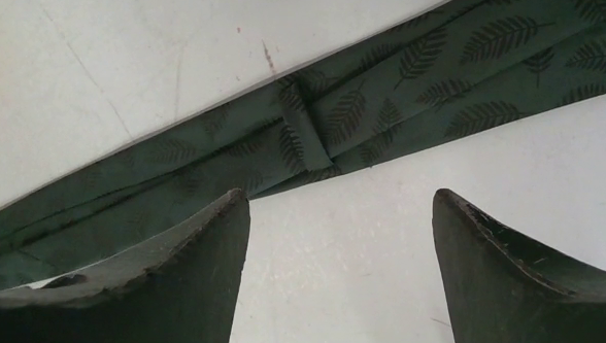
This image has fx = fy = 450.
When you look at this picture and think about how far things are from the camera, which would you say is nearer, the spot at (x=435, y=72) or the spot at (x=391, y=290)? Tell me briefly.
Going with the spot at (x=435, y=72).

